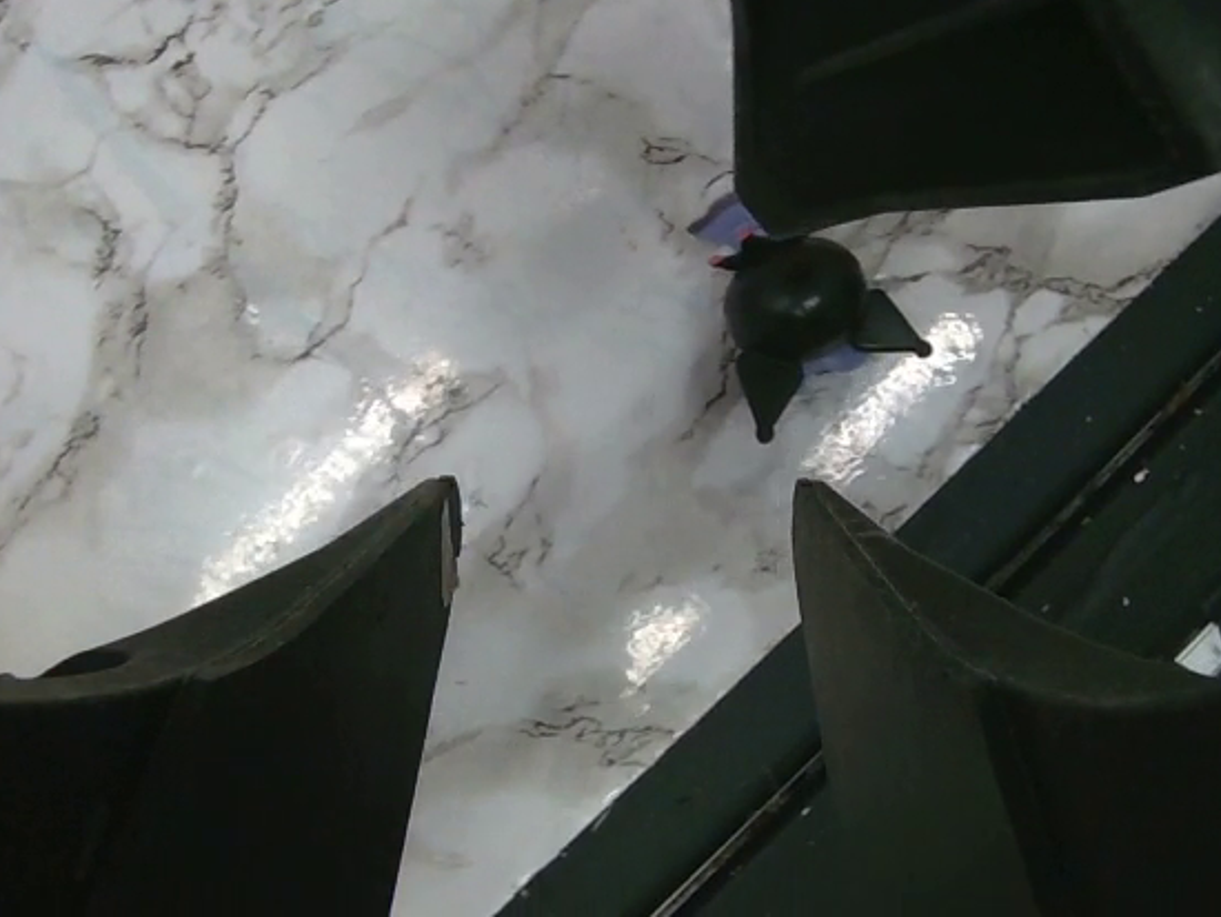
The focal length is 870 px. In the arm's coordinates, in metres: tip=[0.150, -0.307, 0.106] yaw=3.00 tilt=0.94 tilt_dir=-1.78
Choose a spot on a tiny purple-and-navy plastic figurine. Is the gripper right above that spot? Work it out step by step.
Tiny purple-and-navy plastic figurine: at (804, 316)
Going straight down, the gripper lands at: (606, 483)
Gap right in the image: about 0.048 m
Gap up in the image: about 0.042 m
Image right, in the arm's axes = (cos(yaw), sin(yaw)) = (cos(3.00), sin(3.00)) = (-0.990, 0.141)
Image up, in the arm's axes = (-sin(yaw), cos(yaw)) = (-0.141, -0.990)
Move = gap right * image right + gap up * image up = 0.048 * (-0.990, 0.141) + 0.042 * (-0.141, -0.990) = (-0.053, -0.035) m
Target = tip + move = (0.150, -0.307) + (-0.053, -0.035) = (0.097, -0.342) m
Length of the move = sqrt((-0.053)^2 + (-0.035)^2) = 0.064 m
Lined up (within 0.02 m)? 0.064 >= 0.02, so no
